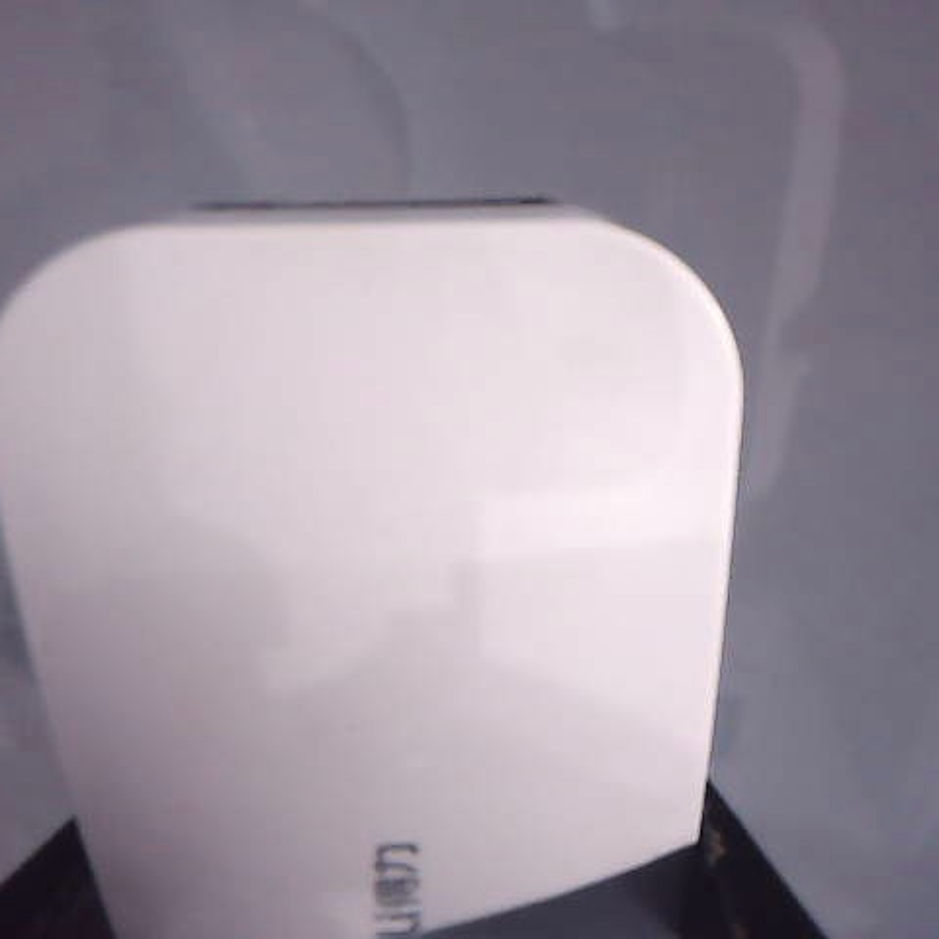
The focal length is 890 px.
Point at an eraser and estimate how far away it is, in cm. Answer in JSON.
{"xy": [370, 531], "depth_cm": 7.6}
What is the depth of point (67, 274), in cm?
6.6
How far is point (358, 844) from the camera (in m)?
0.087
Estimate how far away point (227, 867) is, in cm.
8.6
